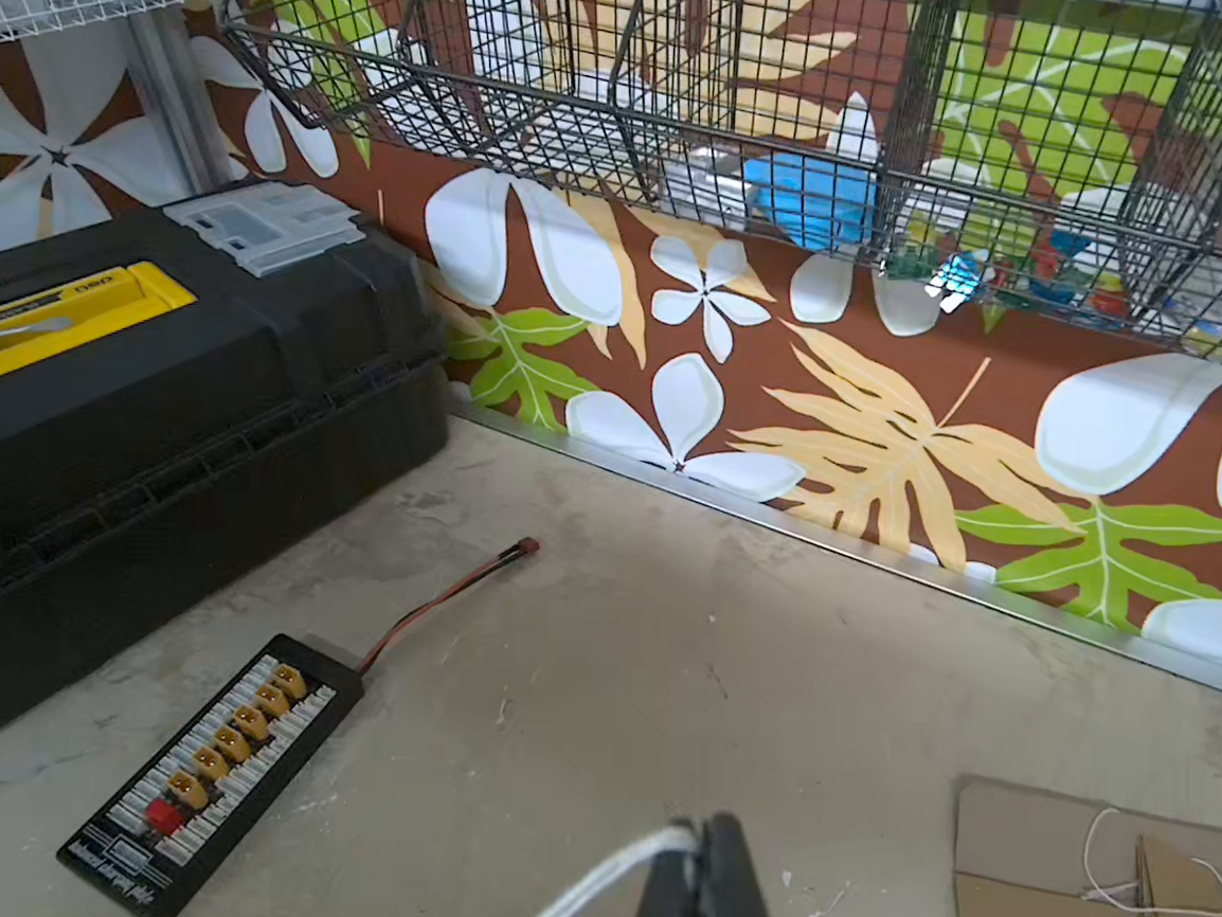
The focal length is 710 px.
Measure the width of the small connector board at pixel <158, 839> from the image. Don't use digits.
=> Seven centimetres.
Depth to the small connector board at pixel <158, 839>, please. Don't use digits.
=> Thirty-seven centimetres.
